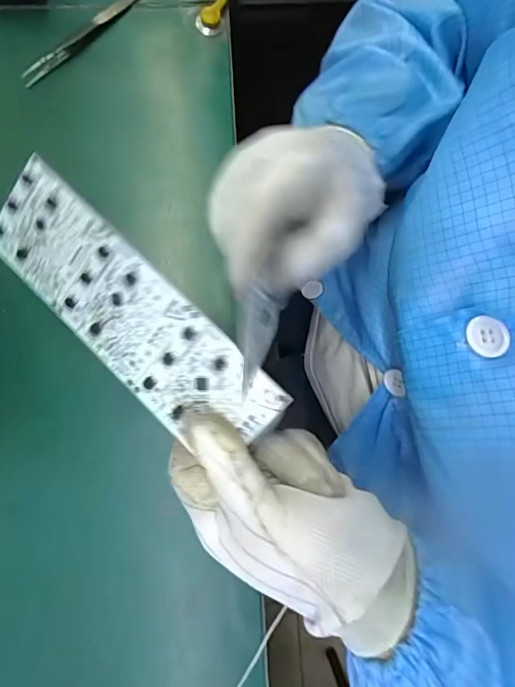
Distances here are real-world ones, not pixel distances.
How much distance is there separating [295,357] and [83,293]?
0.228m

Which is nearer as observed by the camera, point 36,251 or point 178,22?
point 36,251

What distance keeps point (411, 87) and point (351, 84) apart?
39 millimetres

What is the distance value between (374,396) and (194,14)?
349mm

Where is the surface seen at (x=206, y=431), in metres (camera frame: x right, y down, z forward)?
(-0.028, 0.045, 0.231)

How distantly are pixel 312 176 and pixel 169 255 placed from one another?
0.488 feet

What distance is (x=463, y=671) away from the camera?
224 millimetres

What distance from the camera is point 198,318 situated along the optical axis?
0.766 feet

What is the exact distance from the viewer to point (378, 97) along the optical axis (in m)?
0.258

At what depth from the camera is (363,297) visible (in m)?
0.331

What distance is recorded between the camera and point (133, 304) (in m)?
0.244

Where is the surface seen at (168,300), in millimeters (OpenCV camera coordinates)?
(-51, -26, 236)

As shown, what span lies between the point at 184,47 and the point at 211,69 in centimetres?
2.9

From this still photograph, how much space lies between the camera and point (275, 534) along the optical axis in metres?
0.211

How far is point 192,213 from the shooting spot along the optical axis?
1.030ft

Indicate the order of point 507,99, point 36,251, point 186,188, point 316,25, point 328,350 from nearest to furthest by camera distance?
point 507,99
point 36,251
point 186,188
point 328,350
point 316,25

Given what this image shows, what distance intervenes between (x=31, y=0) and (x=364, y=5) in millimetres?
272

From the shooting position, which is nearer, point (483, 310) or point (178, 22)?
point (483, 310)

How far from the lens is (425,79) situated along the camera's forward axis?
0.275 m

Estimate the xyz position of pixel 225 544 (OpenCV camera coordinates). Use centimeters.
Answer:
(-1.8, 9.9, 23.0)

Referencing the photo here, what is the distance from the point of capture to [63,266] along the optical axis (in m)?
0.252

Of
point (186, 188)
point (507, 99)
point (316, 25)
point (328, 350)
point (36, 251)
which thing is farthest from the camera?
point (316, 25)

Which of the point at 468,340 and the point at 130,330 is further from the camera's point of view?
the point at 130,330
